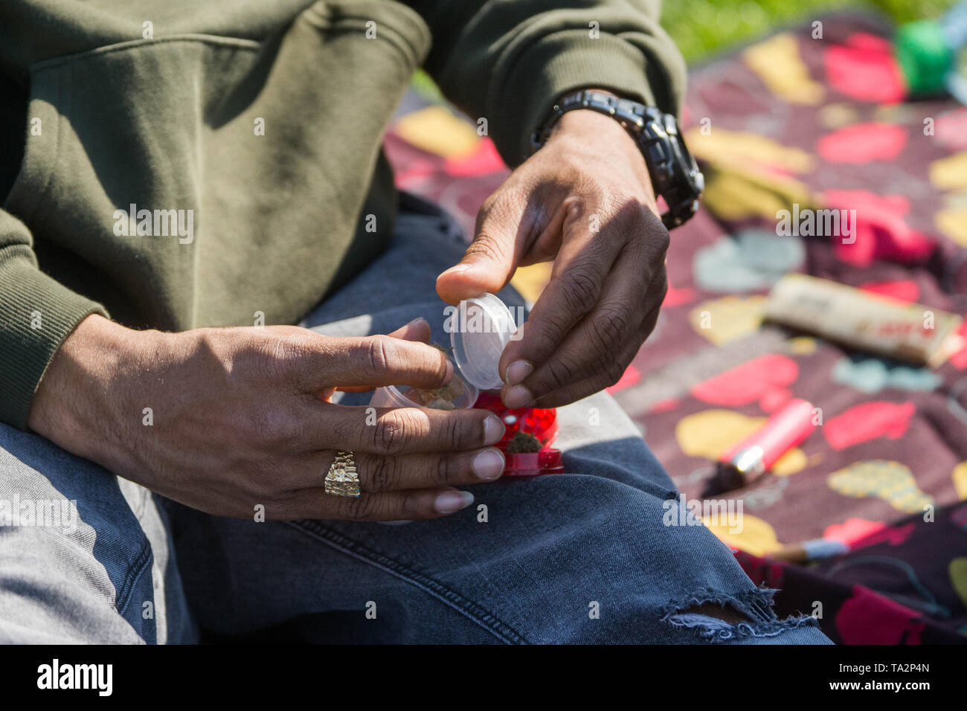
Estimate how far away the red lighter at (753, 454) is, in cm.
125.4
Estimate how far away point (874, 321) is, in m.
1.379
